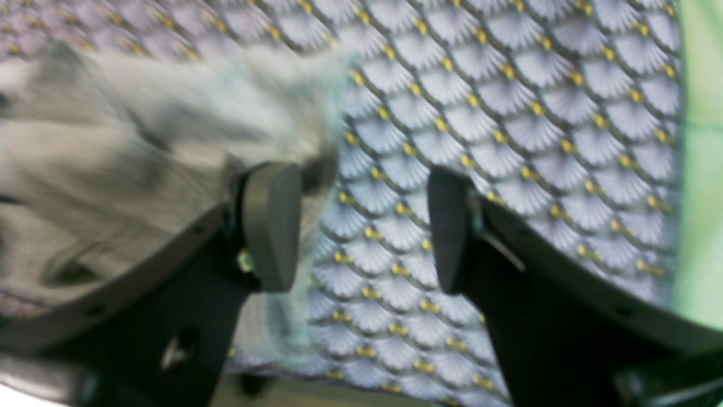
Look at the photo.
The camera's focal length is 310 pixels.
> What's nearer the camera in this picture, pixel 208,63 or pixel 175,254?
Pretty sure it's pixel 175,254.
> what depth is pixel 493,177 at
Estimated at 20.1 centimetres.
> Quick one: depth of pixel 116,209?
Somewhere near 20.4 centimetres.
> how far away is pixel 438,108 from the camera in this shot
Pixel 438,108 sits about 19.9 centimetres away.
